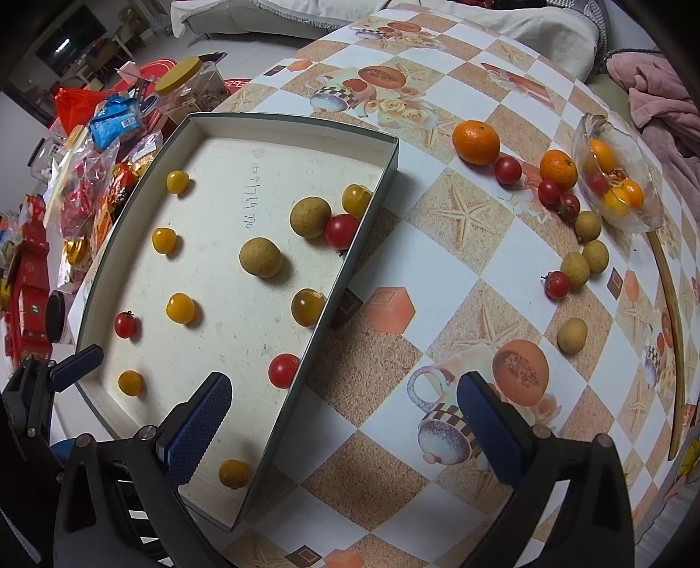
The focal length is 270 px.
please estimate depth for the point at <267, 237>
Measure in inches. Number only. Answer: 7.2
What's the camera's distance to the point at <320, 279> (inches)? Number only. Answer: 6.8
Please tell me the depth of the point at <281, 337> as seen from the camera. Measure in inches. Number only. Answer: 6.6
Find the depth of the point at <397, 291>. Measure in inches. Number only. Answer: 6.7
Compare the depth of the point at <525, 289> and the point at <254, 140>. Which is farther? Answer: point at <254, 140>
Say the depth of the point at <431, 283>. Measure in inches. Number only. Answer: 6.6
